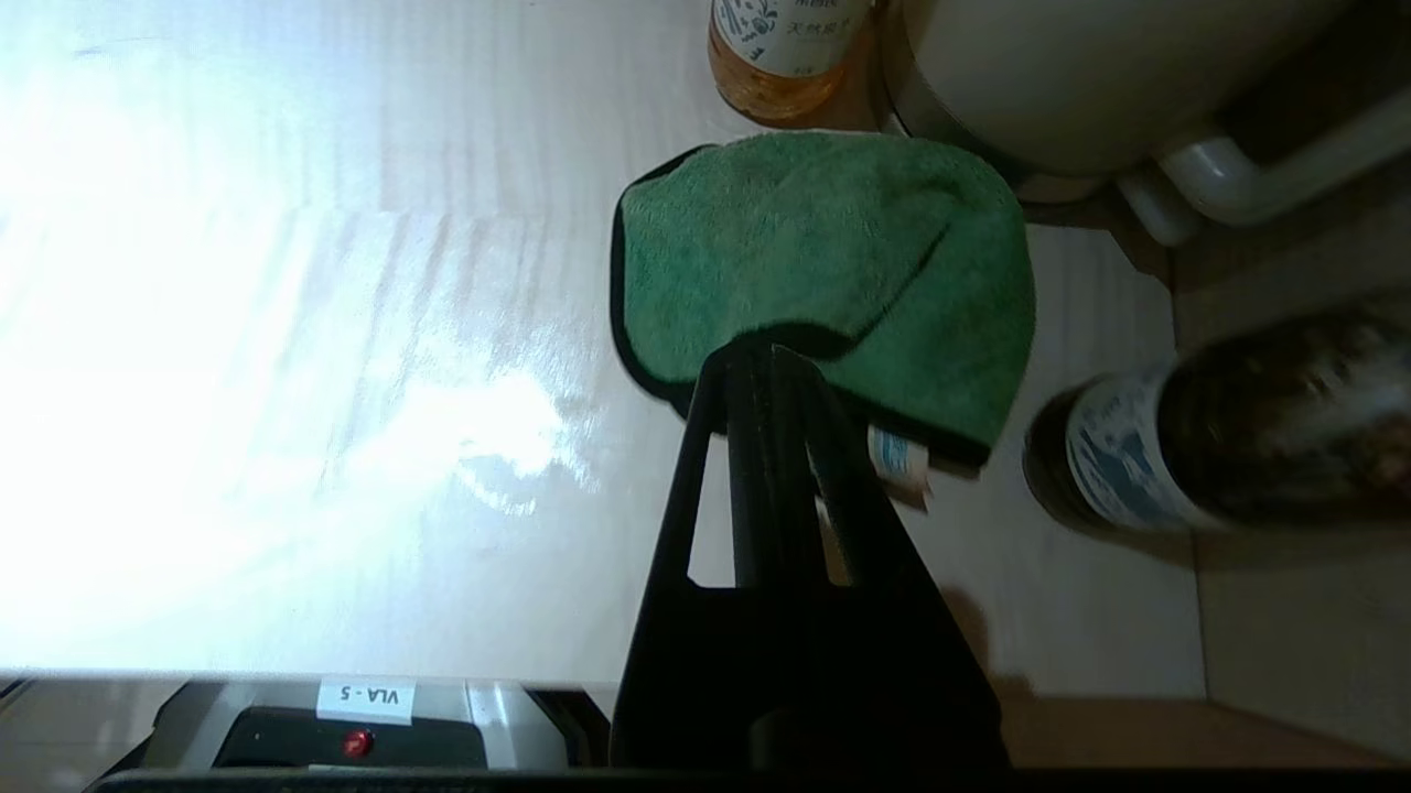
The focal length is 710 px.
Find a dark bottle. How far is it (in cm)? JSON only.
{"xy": [1214, 441], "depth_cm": 20.5}
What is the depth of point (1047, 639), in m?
0.306
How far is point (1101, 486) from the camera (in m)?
0.259
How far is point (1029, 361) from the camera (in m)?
0.325
